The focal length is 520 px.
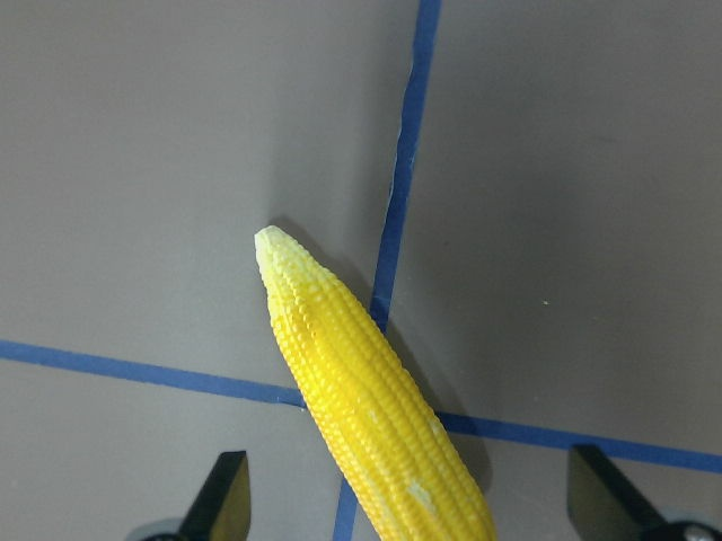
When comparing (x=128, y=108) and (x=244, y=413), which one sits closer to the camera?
(x=128, y=108)

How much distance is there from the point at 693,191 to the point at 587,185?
0.170 ft

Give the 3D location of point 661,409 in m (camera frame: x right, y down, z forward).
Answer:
(0.154, 0.071, 0.269)

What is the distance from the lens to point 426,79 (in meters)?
0.250

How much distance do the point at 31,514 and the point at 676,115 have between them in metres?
0.391

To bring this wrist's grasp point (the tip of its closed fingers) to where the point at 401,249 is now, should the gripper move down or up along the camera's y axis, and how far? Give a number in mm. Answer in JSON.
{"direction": "up", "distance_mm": 69}

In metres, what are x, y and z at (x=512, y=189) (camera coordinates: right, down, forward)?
(0.073, -0.041, 0.257)

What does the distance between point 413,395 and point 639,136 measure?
16.5cm

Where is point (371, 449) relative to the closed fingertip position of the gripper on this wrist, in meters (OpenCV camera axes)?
(-0.009, 0.018, 0.064)

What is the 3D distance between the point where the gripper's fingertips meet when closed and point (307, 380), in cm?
7.8

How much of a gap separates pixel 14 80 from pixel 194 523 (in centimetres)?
24.3

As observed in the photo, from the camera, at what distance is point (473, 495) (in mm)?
242

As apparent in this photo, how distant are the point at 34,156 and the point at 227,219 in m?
0.099

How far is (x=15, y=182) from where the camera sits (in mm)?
258

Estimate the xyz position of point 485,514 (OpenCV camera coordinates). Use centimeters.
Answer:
(5.6, 11.2, 24.2)

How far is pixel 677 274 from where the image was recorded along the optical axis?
26.0 cm

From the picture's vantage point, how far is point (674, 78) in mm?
248

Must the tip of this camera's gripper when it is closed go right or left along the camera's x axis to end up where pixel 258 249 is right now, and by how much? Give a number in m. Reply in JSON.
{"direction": "left", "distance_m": 0.060}

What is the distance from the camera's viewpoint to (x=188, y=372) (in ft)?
0.888

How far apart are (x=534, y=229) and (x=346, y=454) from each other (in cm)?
14.0

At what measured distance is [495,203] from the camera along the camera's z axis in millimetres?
258

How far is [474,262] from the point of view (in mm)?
262

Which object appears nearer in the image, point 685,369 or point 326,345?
point 326,345

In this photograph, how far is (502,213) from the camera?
0.258 meters

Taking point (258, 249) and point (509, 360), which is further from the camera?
point (509, 360)
